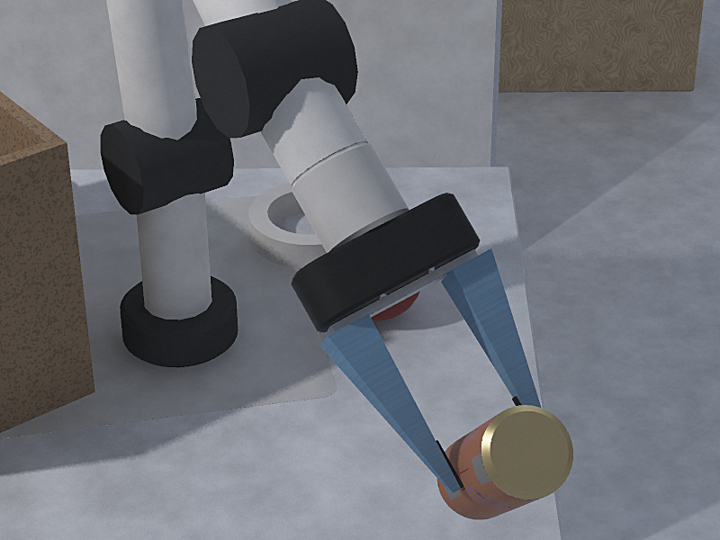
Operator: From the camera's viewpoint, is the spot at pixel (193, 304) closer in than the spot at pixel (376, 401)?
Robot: no
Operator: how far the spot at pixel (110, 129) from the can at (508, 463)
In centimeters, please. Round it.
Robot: They're about 47 cm apart.
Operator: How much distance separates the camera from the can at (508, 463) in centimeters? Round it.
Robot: Around 98 cm.
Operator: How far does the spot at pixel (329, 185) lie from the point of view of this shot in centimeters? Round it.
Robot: Somewhere near 104 cm.
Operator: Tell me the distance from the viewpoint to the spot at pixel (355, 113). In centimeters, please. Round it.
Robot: It's about 200 cm away.
